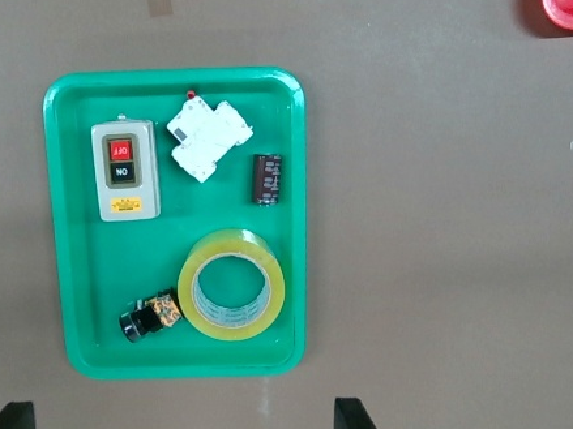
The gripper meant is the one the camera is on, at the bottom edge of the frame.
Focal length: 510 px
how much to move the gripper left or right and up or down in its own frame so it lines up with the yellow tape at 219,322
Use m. 0.010 m right, then 0.082 m down
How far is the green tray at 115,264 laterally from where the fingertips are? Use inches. 4.2 in left
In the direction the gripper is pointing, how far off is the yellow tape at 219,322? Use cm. 36.9 cm
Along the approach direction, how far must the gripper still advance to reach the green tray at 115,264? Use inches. 15.9 in
